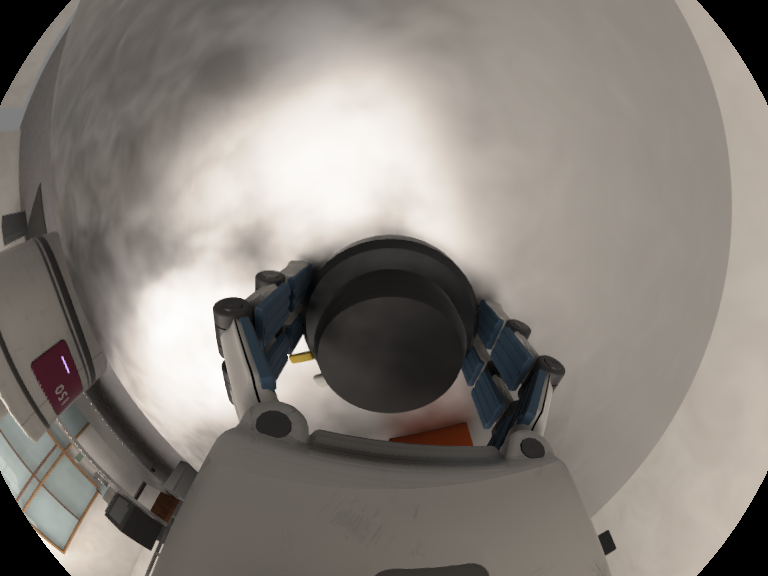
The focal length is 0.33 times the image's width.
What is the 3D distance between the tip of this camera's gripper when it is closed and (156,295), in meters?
0.197

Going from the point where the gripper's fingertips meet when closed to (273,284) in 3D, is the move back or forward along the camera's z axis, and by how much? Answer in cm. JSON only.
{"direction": "back", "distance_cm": 4.1}

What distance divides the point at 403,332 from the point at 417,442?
5.48 inches

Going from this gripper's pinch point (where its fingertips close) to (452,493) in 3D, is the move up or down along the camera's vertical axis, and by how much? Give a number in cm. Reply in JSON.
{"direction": "down", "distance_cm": 1.8}

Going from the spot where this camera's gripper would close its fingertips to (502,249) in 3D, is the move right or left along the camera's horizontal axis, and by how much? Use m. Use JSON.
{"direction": "right", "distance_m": 0.066}

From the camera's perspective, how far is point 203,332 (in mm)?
166

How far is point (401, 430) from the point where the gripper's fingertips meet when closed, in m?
0.113

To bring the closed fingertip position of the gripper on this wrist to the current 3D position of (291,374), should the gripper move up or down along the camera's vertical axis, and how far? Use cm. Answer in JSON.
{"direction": "down", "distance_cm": 4.4}

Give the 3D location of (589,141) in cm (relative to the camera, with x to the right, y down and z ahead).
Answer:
(13.7, -9.7, 11.1)

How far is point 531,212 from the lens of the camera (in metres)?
0.132

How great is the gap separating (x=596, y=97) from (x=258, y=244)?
0.252 meters

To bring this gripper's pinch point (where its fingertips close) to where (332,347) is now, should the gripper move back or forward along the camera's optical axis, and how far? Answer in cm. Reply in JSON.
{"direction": "back", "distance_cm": 3.8}

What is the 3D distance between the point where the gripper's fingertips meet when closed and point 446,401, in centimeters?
8.8

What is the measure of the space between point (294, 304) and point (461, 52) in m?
0.172

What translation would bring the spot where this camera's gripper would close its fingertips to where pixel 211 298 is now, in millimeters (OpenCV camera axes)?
(-128, -13, 8)

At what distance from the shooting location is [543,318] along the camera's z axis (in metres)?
0.156

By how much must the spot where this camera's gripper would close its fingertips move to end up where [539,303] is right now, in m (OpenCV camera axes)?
(0.102, -0.010, 0.005)

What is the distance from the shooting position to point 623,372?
0.180 m

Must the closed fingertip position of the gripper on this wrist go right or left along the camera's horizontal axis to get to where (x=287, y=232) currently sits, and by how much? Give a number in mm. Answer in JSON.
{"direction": "left", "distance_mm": 60}

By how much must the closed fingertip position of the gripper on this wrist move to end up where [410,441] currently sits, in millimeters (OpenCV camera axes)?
(18, 109, 42)
